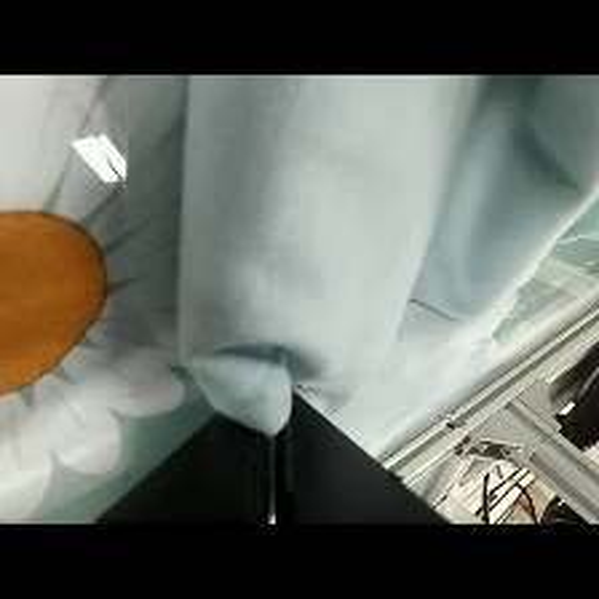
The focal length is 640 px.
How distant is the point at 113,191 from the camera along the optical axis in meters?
0.10

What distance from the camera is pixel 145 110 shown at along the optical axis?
0.10 m

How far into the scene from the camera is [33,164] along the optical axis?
0.09 m

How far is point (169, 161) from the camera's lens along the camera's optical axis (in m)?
0.10

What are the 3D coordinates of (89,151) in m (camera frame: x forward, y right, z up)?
(0.093, -0.028, 0.023)

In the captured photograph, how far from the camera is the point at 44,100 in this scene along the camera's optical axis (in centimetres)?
8.5

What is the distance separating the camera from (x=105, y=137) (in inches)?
3.68

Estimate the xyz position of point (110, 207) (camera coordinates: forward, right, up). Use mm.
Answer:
(102, -27, 16)

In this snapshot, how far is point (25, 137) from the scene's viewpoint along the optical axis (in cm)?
8.6

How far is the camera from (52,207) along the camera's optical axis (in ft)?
0.31

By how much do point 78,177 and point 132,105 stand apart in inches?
0.52

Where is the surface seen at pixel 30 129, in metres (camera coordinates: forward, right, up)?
(0.086, -0.033, 0.024)

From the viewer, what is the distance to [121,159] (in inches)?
3.83

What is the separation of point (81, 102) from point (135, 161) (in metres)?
0.01
